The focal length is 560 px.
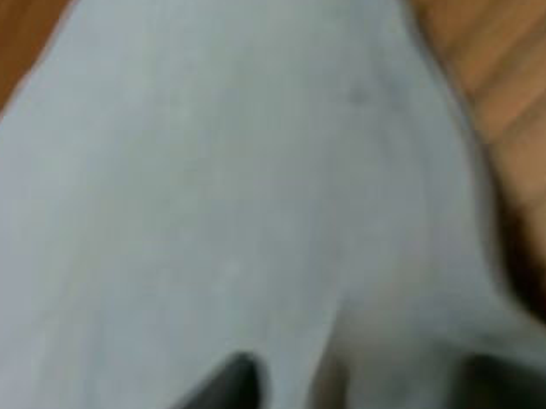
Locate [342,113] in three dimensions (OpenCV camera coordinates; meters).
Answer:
(0.014, -0.019, 0.114)

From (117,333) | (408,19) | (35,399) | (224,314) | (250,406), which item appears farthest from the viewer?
(35,399)

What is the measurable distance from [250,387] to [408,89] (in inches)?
2.38

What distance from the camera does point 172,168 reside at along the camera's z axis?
0.15 meters

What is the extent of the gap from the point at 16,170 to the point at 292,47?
0.12 metres

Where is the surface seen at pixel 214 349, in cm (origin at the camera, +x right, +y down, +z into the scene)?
(-1.3, 3.4, 14.0)

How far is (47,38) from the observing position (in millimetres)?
191

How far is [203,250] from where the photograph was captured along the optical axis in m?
0.14

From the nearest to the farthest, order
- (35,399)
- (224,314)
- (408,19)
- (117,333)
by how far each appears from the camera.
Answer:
(408,19) < (224,314) < (117,333) < (35,399)

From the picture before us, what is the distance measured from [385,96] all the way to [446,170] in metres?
0.02

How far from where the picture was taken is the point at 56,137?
0.614 feet

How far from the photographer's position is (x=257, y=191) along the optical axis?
0.13m

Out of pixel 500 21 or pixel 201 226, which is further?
pixel 201 226

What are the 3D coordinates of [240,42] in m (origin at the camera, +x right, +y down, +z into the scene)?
(-0.007, -0.039, 0.136)

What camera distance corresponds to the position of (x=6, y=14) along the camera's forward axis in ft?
0.69

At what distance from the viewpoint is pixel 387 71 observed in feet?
0.36

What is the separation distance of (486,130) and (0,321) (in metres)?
0.18

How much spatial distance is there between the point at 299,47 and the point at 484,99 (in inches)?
1.78

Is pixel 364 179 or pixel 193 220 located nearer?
pixel 364 179

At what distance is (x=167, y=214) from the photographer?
0.499ft

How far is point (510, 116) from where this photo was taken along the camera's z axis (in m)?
0.09

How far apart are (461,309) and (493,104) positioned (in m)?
0.04

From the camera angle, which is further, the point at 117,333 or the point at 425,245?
the point at 117,333
